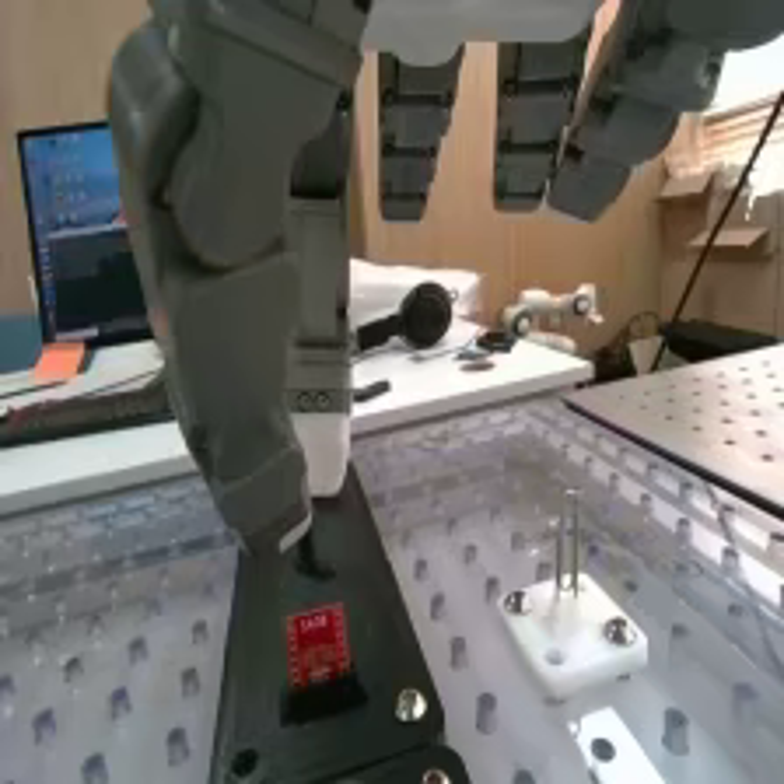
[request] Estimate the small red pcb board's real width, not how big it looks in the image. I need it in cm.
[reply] 2.0 cm
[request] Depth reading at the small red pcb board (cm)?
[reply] 15.7 cm
